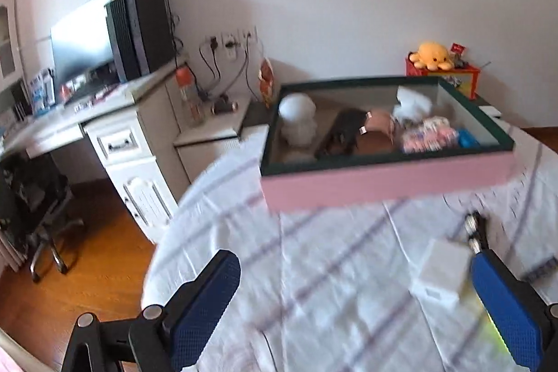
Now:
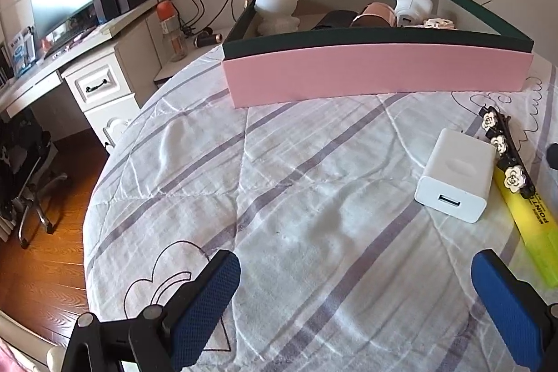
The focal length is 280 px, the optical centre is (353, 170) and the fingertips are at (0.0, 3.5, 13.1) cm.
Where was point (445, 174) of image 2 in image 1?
[431, 278]
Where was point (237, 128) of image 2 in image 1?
[274, 232]
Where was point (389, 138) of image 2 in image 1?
[392, 244]
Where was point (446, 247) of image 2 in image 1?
[430, 327]
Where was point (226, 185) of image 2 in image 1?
[272, 283]
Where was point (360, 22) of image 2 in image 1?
[368, 142]
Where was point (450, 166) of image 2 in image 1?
[435, 271]
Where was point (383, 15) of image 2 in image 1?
[387, 130]
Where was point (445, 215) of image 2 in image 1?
[430, 304]
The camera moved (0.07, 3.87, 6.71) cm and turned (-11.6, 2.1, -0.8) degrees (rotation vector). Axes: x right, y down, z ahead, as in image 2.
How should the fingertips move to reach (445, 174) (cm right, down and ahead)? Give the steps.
Same point in image 1: (431, 278)
Lens distortion: too large to triangulate
Depth ≈ 14.5 cm
Right of the camera = (x - centre x) × depth / focal length = (445 - 353) × 14.5 / 280 = 4.8 cm
Down from the camera = (y - centre y) × depth / focal length = (174 - 170) × 14.5 / 280 = 0.2 cm
From the fingertips = (right, down, depth) - fingertips = (4.8, 0.2, 14.5) - (0.0, 3.5, 13.1) = (4.8, -3.3, 1.4) cm
Between the fingers? no
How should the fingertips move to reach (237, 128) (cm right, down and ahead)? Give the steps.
Same point in image 1: (274, 232)
Lens distortion: too large to triangulate
Depth ≈ 19.7 cm
Right of the camera ≈ -8.7 cm
Down from the camera ≈ -3.2 cm
From the fingertips = (right, down, depth) - fingertips = (-8.7, -3.2, 19.7) - (0.0, 3.5, 13.1) = (-8.7, -6.7, 6.6) cm
Between the fingers? no
